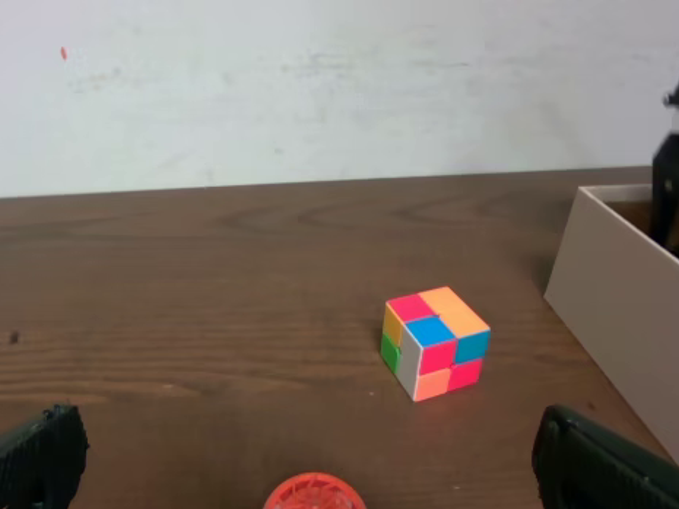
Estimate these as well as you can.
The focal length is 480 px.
Q: If a cursor moved straight across the picture from left to right, would it pass the multicoloured cube @ (435, 334) before the orange round toy?
A: no
Q: Ranked by vertical place in the image, with rank 1 nearest the top edge, which of the orange round toy or the multicoloured cube @ (435, 334) has the higher-numbered rank?
A: the orange round toy
Q: Someone faces the lens and wants the multicoloured cube @ (435, 334). Starting from the orange round toy, which way should they reach, their left or right?
A: left
